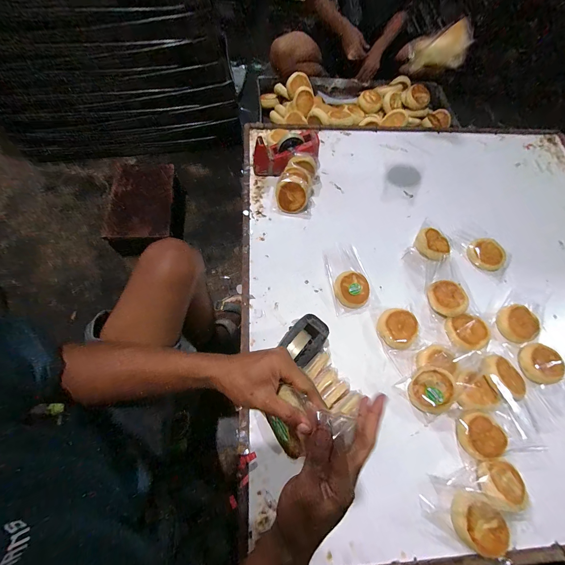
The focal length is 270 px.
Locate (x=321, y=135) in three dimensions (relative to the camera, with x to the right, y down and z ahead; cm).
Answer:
(13.8, -51.7, 94.1)

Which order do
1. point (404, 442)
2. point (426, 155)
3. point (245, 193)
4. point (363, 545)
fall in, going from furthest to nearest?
1. point (426, 155)
2. point (245, 193)
3. point (404, 442)
4. point (363, 545)

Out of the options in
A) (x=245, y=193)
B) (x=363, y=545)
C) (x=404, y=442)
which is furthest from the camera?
(x=245, y=193)

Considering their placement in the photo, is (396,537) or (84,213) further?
(84,213)

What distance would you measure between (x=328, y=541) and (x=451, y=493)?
10.26 inches

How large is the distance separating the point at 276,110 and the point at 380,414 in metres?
1.19

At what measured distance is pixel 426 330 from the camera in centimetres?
68.3

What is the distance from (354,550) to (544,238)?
101.5 cm

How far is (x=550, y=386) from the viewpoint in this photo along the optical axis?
0.65 m

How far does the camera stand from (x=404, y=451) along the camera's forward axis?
59.0 centimetres

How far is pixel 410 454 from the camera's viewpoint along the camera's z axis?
58.5 cm

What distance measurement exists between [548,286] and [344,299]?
61.3 centimetres

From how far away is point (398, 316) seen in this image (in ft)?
2.21

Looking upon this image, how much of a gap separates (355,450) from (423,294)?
21.36 inches

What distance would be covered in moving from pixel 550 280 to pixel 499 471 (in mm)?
572

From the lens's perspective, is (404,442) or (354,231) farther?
(354,231)

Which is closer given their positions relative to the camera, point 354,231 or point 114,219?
point 354,231

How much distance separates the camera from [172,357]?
34.7 cm

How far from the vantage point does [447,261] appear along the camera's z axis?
2.531 ft

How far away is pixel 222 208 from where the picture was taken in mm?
1058

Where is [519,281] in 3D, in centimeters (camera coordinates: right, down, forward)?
(68.3, -0.3, 77.3)

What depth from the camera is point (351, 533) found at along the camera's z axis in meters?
0.52

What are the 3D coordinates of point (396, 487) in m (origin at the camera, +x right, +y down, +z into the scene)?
(0.239, 0.430, 0.564)
